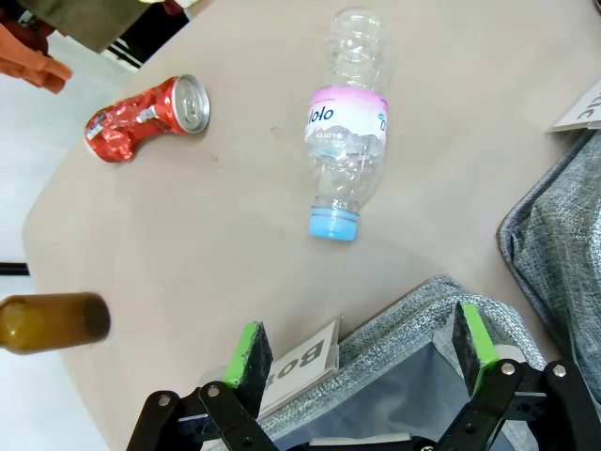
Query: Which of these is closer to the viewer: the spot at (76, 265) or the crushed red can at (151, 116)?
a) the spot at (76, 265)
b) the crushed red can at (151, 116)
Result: b
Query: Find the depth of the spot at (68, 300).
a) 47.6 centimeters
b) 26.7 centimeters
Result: b
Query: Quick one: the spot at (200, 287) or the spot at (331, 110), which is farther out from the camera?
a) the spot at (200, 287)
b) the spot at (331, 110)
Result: a
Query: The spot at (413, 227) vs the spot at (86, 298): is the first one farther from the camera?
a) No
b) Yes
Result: a
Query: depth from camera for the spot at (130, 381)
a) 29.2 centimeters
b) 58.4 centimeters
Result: a
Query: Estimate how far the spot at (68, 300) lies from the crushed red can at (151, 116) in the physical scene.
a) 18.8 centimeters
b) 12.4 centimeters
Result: a
